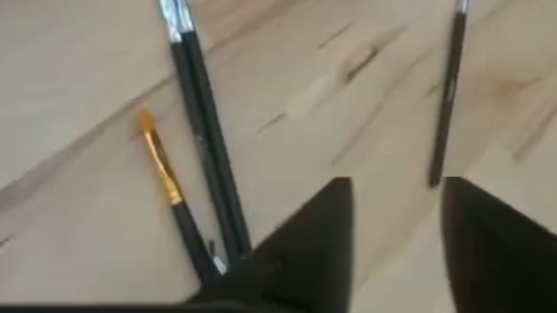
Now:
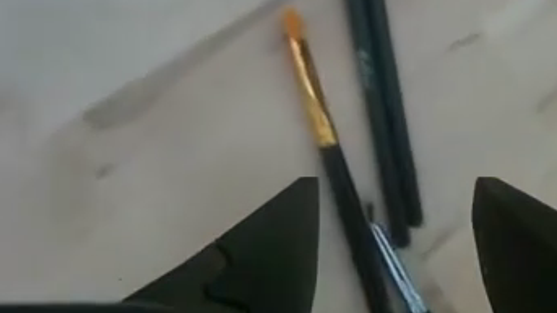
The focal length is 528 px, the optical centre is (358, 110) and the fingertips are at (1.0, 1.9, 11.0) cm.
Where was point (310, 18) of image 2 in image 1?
[158, 115]
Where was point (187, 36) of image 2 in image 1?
[65, 136]
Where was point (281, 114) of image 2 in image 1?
[140, 185]
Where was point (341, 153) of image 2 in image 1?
[187, 208]
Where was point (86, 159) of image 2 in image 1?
out of view
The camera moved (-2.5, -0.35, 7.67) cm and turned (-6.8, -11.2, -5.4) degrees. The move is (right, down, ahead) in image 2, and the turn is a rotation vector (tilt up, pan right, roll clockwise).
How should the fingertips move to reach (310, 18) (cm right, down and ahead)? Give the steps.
Same point in image 1: (158, 115)
Lens distortion: small
With the camera's turn undone = (158, 115) rotated by (6.8, 11.2, 5.4) degrees = (271, 40)
Shift in x = 271 - 310 = -39 px
Pixels from centre = 271 - 358 = -87 px
Depth = (focal length × move right - pixels from centre × move ahead) / shift = (528 × (-2.5) - (-87) × 7.67) / (-39) = (-1320 - (-667.29)) / (-39) = -652.71 / (-39) = 16.7 cm
Right of the camera = (x - centre x) × depth / focal length = (310 - 358) × 16.7 / 528 = -1.5 cm
Down from the camera = (y - centre y) × depth / focal length = (18 - 110) × 16.7 / 528 = -2.9 cm
Offset = (right, down, depth) - fingertips = (-1.5, -2.9, 16.7) - (1.0, 1.9, 11.0) = (-2.5, -4.8, 5.7) cm
Between the fingers? no
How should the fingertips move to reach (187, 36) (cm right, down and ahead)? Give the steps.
Same point in image 1: (65, 136)
Lens distortion: small
With the camera's turn undone = (65, 136) rotated by (6.8, 11.2, 5.4) degrees = (189, 53)
Shift in y = 53 - 36 = 17 px
Pixels from centre = 53 - 110 = -57 px
Depth = (focal length × move down - pixels from centre × move ahead) / shift = (528 × (-0.35) - (-57) × 7.67) / 17 = (-184.8 - (-437.19)) / 17 = 252.39 / 17 = 14.8 cm
Right of the camera = (x - centre x) × depth / focal length = (187 - 358) × 14.8 / 528 = -4.8 cm
Down from the camera = (y - centre y) × depth / focal length = (36 - 110) × 14.8 / 528 = -2.1 cm
Offset = (right, down, depth) - fingertips = (-4.8, -2.1, 14.8) - (1.0, 1.9, 11.0) = (-5.8, -4.0, 3.8) cm
Between the fingers? no
